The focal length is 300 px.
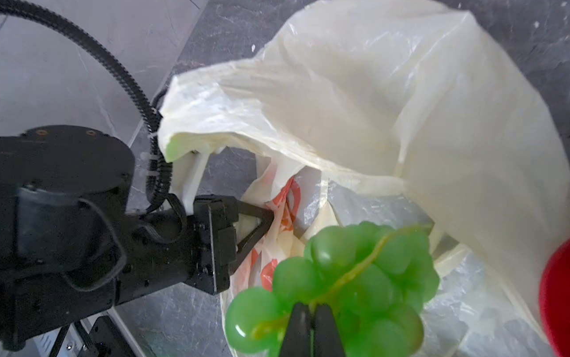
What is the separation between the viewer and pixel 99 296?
21.2 centimetres

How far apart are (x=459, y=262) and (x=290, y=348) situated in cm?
22.5

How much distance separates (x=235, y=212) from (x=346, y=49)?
6.08 inches

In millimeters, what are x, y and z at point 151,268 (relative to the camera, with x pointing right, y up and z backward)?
(-94, -59, -233)

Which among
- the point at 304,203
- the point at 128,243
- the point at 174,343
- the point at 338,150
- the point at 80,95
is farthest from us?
the point at 80,95

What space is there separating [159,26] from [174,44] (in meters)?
0.04

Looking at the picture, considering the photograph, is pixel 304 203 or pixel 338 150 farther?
pixel 304 203

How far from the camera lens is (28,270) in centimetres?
17.3

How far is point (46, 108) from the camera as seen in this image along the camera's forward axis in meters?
0.50

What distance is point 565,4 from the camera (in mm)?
231

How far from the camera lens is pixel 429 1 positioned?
0.20m

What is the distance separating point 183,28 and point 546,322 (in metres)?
0.64

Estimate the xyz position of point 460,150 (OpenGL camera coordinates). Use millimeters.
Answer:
(108, 16, -171)

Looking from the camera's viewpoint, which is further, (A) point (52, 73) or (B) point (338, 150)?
(A) point (52, 73)

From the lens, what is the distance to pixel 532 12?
0.799 ft

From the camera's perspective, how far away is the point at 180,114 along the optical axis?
0.521 feet

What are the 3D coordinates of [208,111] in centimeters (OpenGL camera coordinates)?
(-3.7, 3.2, -15.0)

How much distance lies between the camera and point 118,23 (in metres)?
0.50

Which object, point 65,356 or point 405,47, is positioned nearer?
point 405,47

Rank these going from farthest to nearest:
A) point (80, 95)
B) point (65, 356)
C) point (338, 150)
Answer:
point (80, 95), point (65, 356), point (338, 150)

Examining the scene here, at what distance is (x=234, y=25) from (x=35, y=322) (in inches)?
15.66

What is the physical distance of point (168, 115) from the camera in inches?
6.48

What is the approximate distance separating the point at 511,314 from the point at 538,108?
0.15 m
